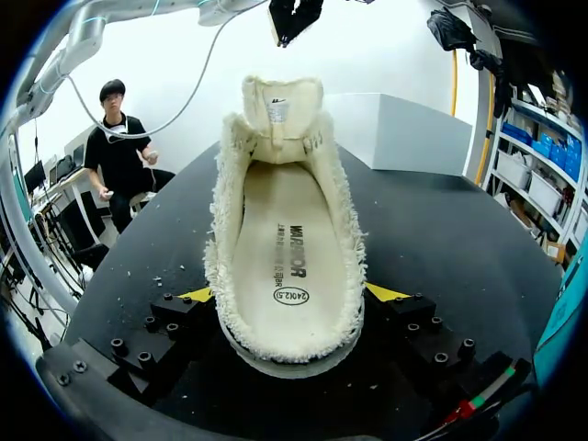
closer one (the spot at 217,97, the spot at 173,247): the spot at 173,247
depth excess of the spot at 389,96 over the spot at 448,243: 3.7 inches
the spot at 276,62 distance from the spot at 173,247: 60.9 inches
